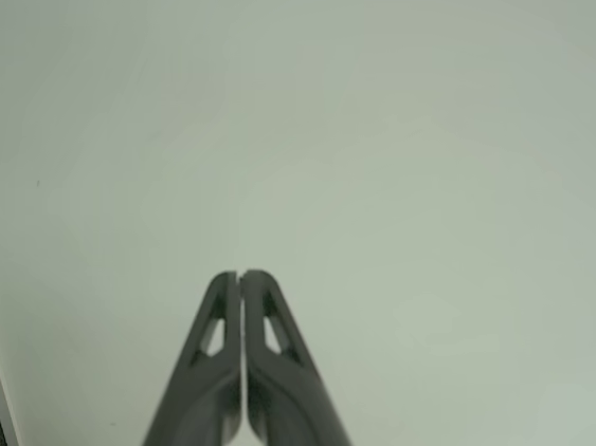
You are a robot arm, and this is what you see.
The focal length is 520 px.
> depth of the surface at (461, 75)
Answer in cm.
Around 69.0 cm.
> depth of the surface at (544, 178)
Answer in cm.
Around 76.1 cm.
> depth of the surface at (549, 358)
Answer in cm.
Around 90.6 cm.
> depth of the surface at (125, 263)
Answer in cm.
Around 76.8 cm.
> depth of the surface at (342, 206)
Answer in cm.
Around 75.7 cm.
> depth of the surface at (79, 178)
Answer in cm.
Around 70.3 cm.
